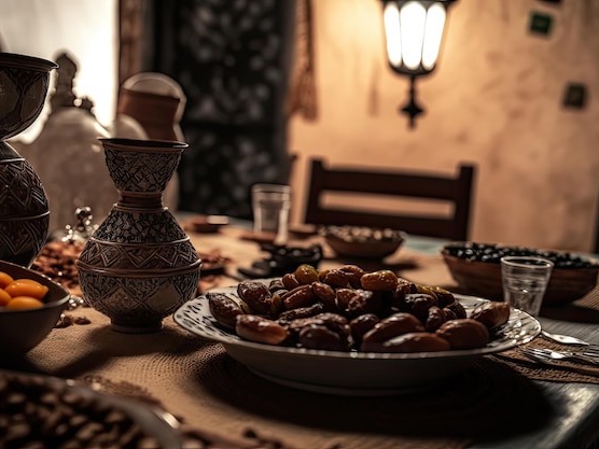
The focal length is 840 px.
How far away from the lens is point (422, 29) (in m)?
2.85

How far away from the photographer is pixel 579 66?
3375 millimetres

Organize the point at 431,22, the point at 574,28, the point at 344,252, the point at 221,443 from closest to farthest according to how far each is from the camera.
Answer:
the point at 221,443 < the point at 344,252 < the point at 431,22 < the point at 574,28

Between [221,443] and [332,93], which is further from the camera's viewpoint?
[332,93]

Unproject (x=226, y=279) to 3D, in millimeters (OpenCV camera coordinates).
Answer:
(-119, 90, 1367)

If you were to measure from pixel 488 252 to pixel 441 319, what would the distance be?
1.75ft

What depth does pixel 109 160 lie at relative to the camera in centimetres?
97

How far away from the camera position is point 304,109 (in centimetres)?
366

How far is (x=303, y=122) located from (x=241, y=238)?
217 centimetres

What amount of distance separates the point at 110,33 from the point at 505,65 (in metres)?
1.69

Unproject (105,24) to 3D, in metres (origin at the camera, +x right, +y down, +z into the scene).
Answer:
(-0.84, -0.86, 3.60)

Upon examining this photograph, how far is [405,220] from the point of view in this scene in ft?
7.17

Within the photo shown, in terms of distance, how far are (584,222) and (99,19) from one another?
2208 millimetres

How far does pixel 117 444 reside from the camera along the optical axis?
570 mm

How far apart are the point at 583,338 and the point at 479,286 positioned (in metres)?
0.24

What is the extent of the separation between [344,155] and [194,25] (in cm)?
89

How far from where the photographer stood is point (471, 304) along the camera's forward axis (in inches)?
42.2

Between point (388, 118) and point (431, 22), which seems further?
point (388, 118)

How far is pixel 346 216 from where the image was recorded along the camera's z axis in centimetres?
226

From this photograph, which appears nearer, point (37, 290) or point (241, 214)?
point (37, 290)

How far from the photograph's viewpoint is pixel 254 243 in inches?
69.3

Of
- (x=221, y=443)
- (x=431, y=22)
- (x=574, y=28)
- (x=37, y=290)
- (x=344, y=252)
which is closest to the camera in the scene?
(x=221, y=443)

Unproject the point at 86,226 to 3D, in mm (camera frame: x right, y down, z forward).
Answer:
(-342, 3, 1340)
